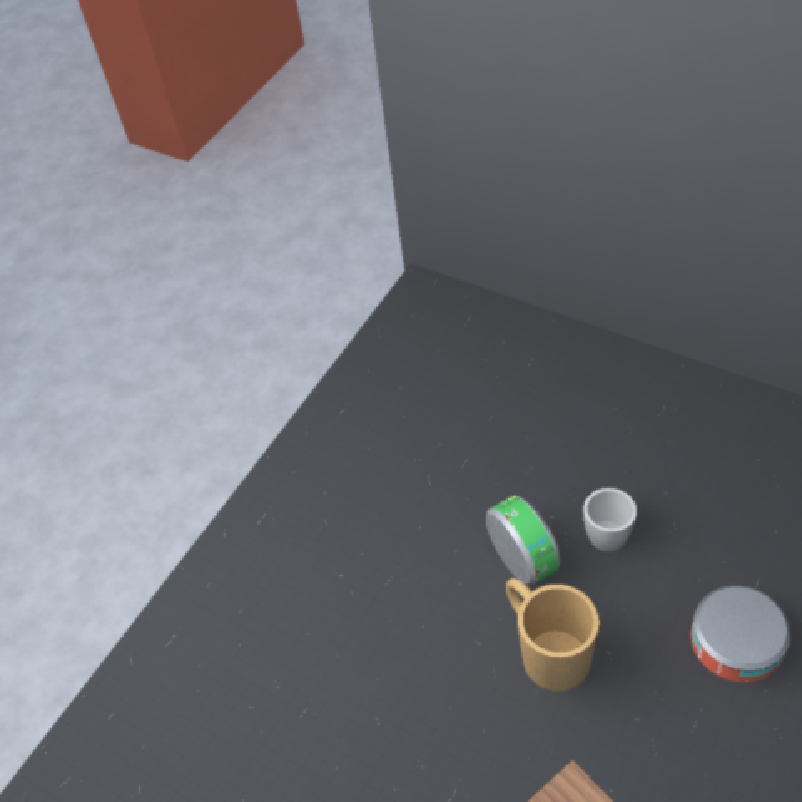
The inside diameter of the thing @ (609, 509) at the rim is 4.4 centimetres.
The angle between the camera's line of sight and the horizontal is 51 degrees.
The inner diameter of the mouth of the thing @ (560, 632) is 6.3 centimetres.
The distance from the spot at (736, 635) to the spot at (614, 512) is 17.7 centimetres.
